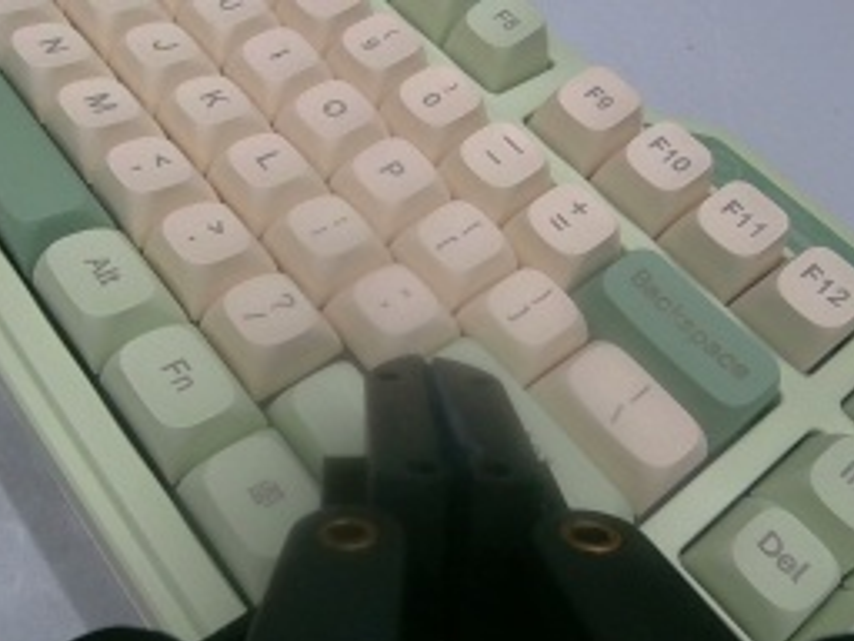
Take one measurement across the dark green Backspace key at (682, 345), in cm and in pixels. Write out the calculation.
Actual size ≈ 3.6 cm
Endpoints: (609, 265), (753, 422)
Size in pixels = sqrt((753 - 609)^2 + (422 - 265)^2) = 213 px
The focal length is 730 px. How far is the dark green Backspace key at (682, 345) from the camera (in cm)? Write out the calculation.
Distance = focal length * actual size / size in pixels = 730 * 3.6 / 213 = 12.3 cm
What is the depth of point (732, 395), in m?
0.119
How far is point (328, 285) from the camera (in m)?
0.125
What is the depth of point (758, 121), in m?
0.220
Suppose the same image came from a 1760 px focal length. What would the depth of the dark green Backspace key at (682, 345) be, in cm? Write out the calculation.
Distance = focal length * actual size / size in pixels = 1760 * 3.6 / 213 = 29.7 cm
